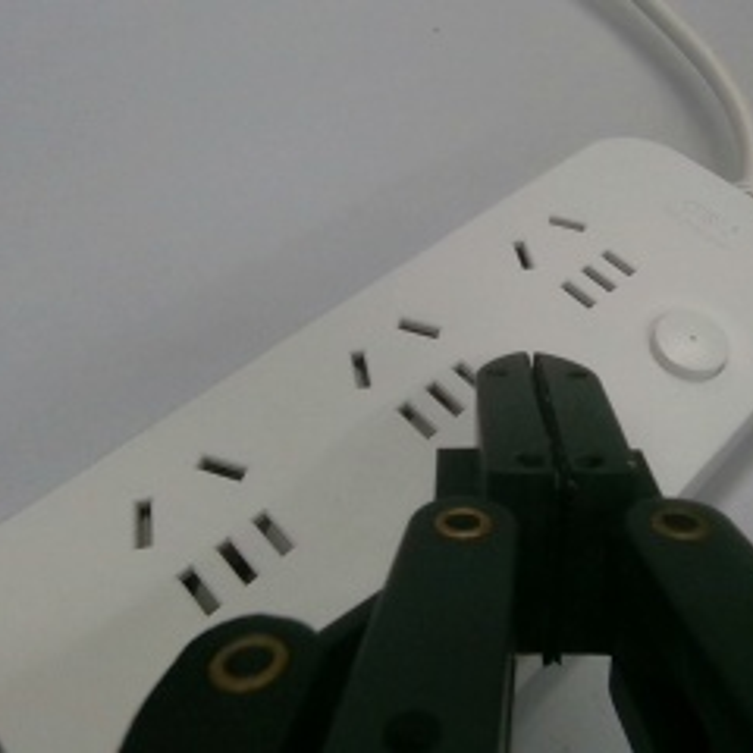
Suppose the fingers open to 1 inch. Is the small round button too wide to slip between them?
Nope.
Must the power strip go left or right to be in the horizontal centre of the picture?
Left.
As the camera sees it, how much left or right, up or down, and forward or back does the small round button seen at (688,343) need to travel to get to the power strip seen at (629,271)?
0.3 inches left / 0.6 inches up / 0.5 inches forward.
